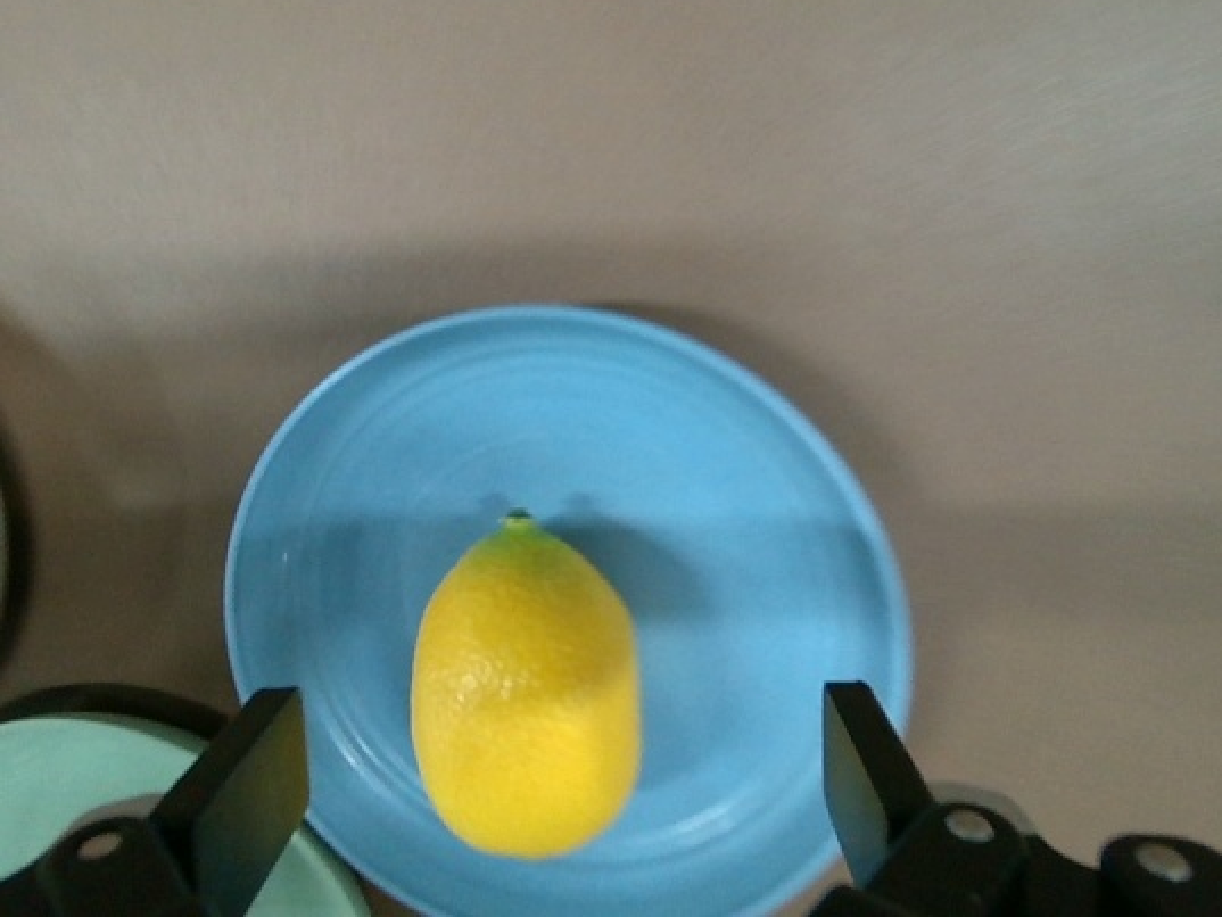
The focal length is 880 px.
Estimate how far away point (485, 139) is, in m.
0.256
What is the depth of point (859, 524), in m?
0.235
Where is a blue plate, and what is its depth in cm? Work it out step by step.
Pixel: (781, 510)
Opposite edges: (224, 610), (906, 610)
Size in the image = 906 - 224 = 682 px
Real size ≈ 20.1 cm
Distance from the camera = focal length · real size / size in the image = 880 · 20.1 / 682 = 25.9 cm
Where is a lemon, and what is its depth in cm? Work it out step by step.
Pixel: (526, 686)
Opposite edges: (525, 517), (525, 858)
Size in the image = 858 - 517 = 341 px
Real size ≈ 8.9 cm
Distance from the camera = focal length · real size / size in the image = 880 · 8.9 / 341 = 23.0 cm
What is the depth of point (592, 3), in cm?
24.3
